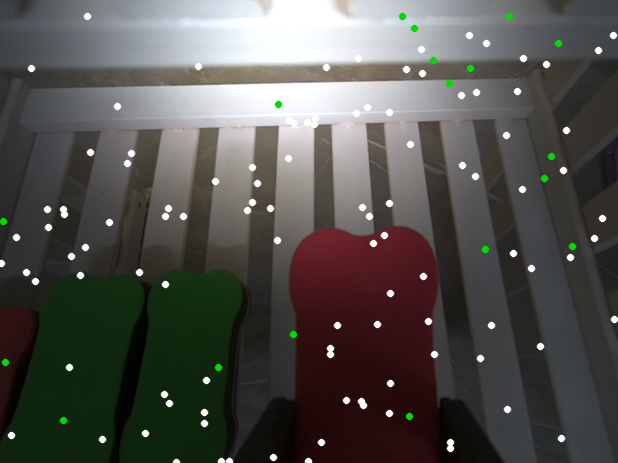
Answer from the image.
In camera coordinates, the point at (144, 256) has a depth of 0.197m.
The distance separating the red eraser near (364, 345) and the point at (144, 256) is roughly 0.139m.
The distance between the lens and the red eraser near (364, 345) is 0.092m.
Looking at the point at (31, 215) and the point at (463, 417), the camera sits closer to the point at (463, 417).
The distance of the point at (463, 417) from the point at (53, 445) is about 0.144m.
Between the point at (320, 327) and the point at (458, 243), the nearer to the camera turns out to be the point at (320, 327).
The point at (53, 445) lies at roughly 0.154m from the camera.
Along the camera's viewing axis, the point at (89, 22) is 0.052m out.
